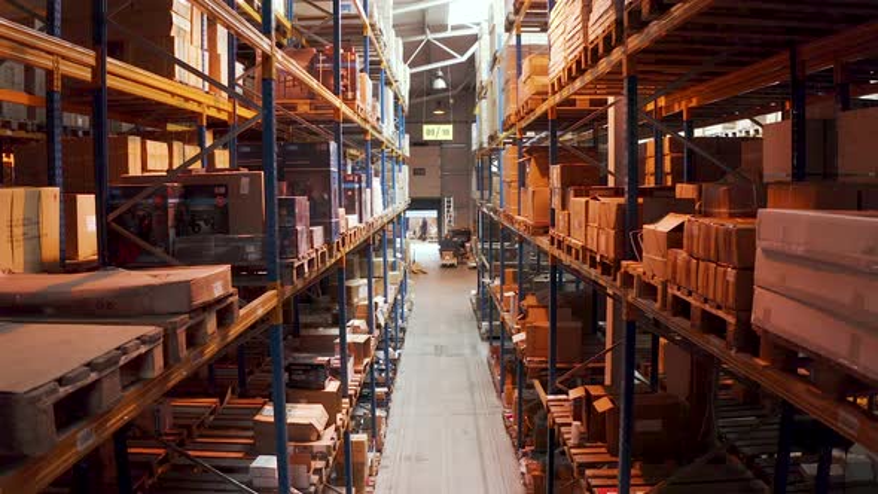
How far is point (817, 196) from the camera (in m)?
2.805
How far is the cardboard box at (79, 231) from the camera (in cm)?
369.1
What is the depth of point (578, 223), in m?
5.402
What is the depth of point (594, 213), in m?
4.969
